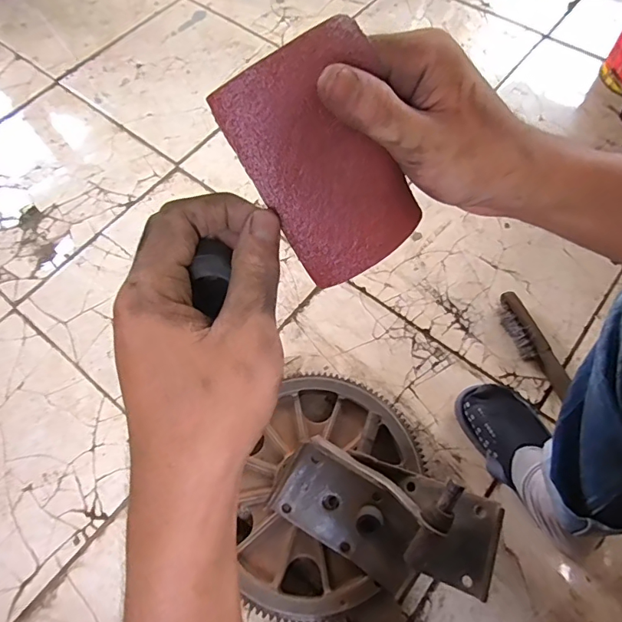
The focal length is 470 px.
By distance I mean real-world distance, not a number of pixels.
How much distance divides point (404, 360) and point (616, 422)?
0.40 meters

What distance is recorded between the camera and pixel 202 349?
17.4 centimetres

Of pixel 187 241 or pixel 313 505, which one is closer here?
pixel 187 241

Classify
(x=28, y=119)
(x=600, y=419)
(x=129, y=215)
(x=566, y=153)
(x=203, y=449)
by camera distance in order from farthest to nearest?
1. (x=28, y=119)
2. (x=129, y=215)
3. (x=600, y=419)
4. (x=566, y=153)
5. (x=203, y=449)

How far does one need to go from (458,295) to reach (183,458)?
713mm

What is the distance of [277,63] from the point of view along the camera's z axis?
18.4 cm

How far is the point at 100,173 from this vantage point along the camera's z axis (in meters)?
0.95

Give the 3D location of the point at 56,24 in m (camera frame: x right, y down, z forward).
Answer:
(-0.619, -0.695, 1.151)

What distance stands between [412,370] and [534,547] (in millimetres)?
294

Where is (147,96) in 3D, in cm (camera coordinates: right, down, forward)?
(-35.6, -46.8, 102.7)

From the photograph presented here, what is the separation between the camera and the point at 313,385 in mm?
700

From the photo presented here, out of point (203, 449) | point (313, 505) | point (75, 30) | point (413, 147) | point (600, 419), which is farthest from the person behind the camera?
point (75, 30)

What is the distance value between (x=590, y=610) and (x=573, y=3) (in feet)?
4.21

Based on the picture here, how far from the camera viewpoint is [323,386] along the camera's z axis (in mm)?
699

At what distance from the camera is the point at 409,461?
2.111ft

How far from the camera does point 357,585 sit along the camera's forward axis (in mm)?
583

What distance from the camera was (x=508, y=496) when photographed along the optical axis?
0.65 meters

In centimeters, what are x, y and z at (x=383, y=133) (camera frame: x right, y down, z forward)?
(3.1, -7.5, 19.7)

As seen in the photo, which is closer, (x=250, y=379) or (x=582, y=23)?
(x=250, y=379)

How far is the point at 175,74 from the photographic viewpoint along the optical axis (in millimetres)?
1056

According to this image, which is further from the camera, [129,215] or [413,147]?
[129,215]

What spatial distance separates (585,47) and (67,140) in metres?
1.19

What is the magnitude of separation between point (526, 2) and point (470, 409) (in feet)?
3.55
